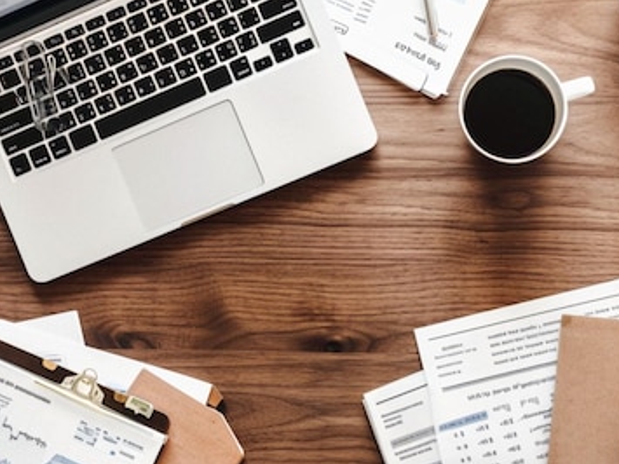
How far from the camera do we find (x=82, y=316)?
3.17 feet

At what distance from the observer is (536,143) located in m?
0.91

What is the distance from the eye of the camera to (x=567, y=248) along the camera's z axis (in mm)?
944

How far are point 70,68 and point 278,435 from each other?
1.24 ft

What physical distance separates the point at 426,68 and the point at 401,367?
274mm

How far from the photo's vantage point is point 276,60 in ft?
3.08

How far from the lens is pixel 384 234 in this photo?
955mm

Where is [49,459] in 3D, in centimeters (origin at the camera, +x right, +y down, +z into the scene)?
(-23, 20, 94)

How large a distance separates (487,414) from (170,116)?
1.29 feet

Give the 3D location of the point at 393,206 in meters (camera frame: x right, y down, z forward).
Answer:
(0.08, -0.02, 0.96)

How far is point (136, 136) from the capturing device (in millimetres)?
943

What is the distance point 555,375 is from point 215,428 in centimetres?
31

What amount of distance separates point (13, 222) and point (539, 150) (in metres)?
0.47

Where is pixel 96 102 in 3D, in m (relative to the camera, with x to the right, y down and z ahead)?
(-0.19, -0.12, 0.94)

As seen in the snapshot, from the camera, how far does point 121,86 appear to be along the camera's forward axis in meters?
0.94

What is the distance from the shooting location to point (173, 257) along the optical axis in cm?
96

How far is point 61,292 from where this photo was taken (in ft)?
3.17

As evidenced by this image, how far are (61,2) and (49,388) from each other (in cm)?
34
